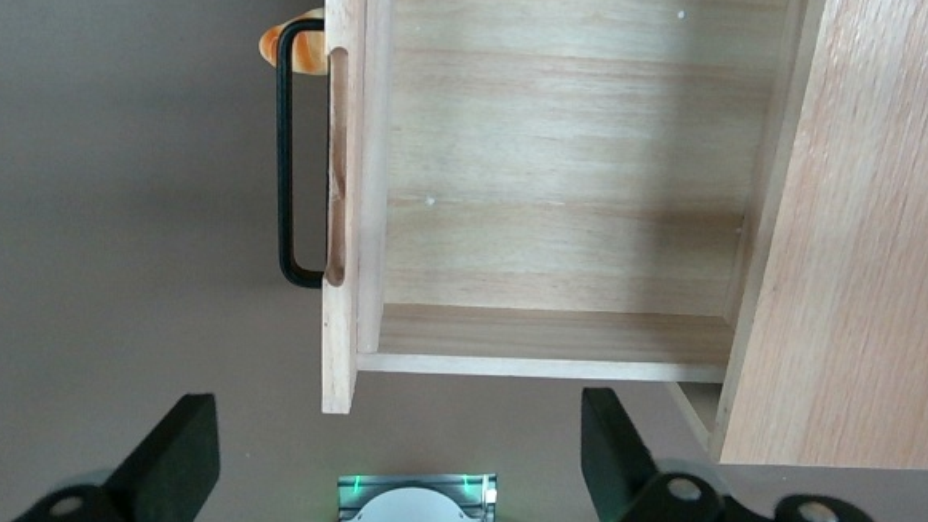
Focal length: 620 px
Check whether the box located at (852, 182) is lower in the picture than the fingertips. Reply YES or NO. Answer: NO.
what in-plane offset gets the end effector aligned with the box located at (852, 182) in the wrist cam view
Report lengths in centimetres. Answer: Right 22.6cm, up 2.1cm.
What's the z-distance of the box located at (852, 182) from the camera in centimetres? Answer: About 32.0cm.
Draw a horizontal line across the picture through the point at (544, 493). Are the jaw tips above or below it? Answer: Above.
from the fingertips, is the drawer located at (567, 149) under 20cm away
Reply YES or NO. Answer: NO.
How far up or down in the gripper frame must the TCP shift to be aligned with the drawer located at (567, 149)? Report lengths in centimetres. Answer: Up 2.4cm.
